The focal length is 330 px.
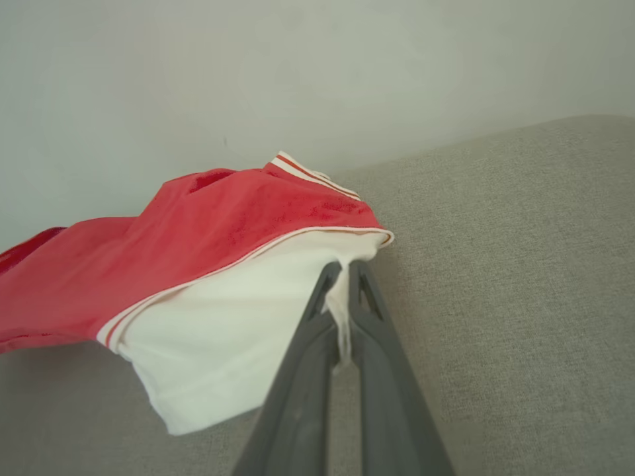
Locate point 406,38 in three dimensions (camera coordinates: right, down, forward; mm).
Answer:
(112, -250, 411)

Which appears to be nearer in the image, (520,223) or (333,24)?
(520,223)

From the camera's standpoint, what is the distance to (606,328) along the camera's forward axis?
16.7cm

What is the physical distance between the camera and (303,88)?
0.463 m

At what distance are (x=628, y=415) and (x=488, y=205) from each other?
173mm

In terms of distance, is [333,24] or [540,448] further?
[333,24]

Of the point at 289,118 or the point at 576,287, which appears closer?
the point at 576,287

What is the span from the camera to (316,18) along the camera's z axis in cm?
40.6

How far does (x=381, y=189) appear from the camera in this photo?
321 millimetres

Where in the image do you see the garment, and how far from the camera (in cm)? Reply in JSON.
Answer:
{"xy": [210, 244], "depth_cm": 22.3}

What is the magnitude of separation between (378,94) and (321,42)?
0.099 metres

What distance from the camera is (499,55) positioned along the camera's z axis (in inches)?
16.28

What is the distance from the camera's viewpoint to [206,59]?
0.445 m

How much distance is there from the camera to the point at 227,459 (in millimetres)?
186

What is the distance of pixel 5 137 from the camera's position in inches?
21.01

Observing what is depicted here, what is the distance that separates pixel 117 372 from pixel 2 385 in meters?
0.124

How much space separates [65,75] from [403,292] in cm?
52.3

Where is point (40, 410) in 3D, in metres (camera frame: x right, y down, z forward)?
(-0.213, 0.133, 0.256)
